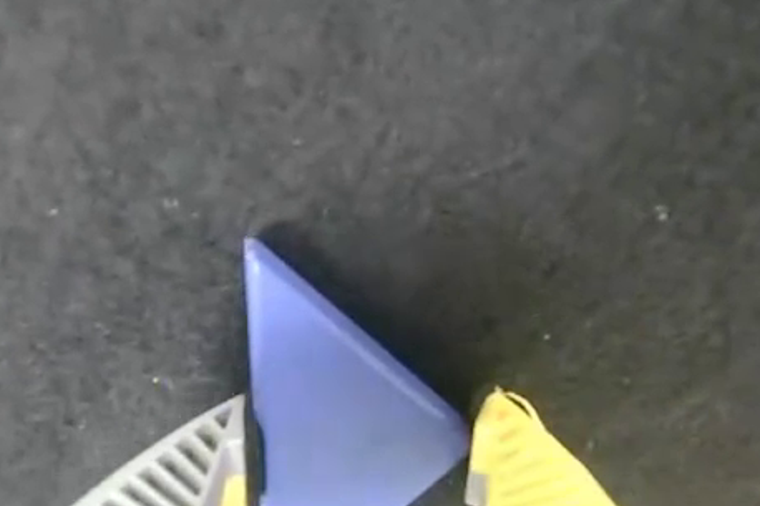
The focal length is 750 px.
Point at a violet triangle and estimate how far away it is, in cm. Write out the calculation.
Position in the image: (329, 397)
Edges: (258, 427), (458, 416)
Size in pixels = √((458 - 258)² + (427 - 416)²) = 200 px
Real size ≈ 3.0 cm
Distance from the camera = focal length · real size / size in pixels = 750 · 3.0 / 200 = 11.2 cm
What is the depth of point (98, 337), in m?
0.11
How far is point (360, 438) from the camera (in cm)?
11.2
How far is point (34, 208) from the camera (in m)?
0.10
